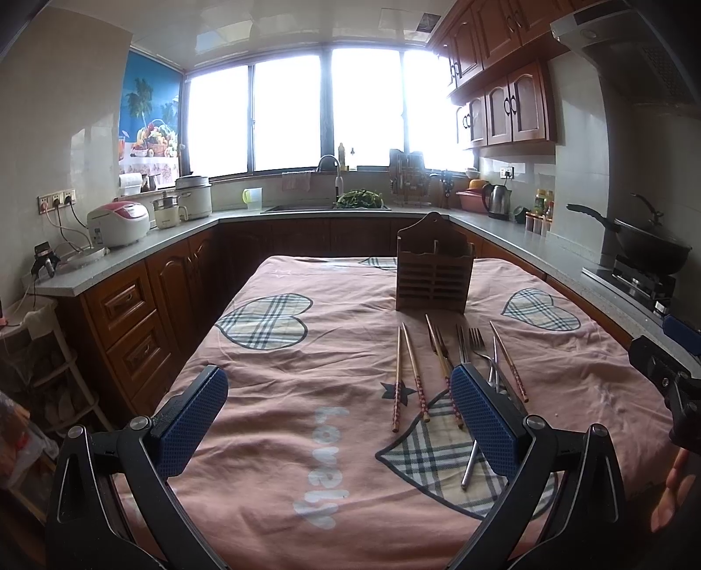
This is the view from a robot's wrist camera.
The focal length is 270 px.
Estimate the camera's range to the point at (x=385, y=82).
A) 1.80 m
B) 3.59 m
Answer: A
Estimate the camera's range to the point at (x=275, y=242).
A) 1.59 m
B) 2.81 m
C) 4.97 m
Answer: A
Estimate the camera's range to the point at (x=383, y=254).
A) 1.60 m
B) 0.78 m
Answer: A
Estimate the camera's range to the point at (x=302, y=293).
A) 0.39 m
B) 0.59 m
Answer: B
Estimate the camera's range to the point at (x=210, y=300).
A) 1.50 m
B) 0.86 m
Answer: A
